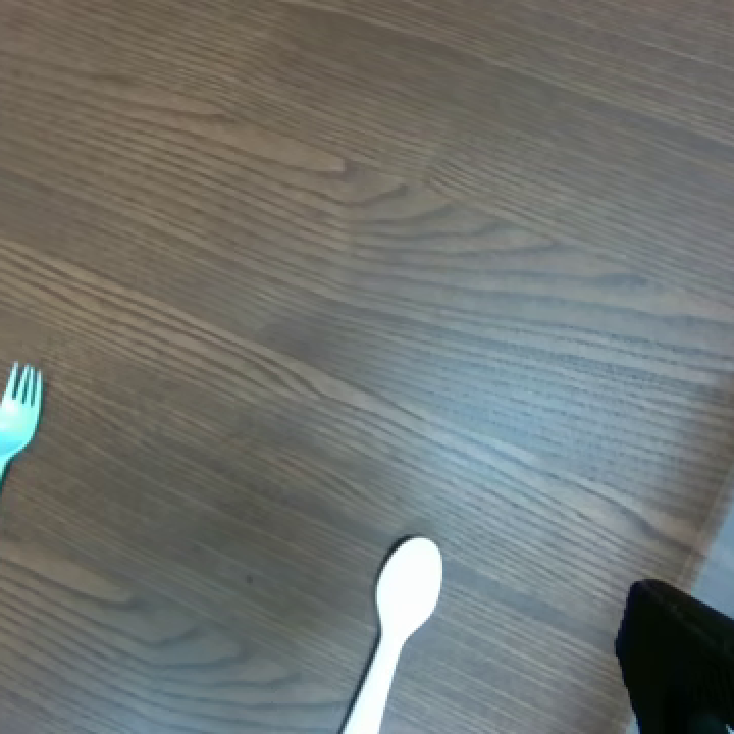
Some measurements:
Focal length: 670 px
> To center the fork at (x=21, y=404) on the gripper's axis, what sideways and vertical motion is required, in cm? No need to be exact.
left by 17 centimetres, down by 12 centimetres
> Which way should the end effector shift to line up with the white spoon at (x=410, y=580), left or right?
right
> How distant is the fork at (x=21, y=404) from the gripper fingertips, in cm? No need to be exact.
34 centimetres
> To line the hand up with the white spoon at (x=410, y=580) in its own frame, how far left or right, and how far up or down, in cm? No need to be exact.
right by 6 centimetres, down by 19 centimetres
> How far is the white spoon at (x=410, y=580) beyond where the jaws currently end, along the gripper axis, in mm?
204 millimetres
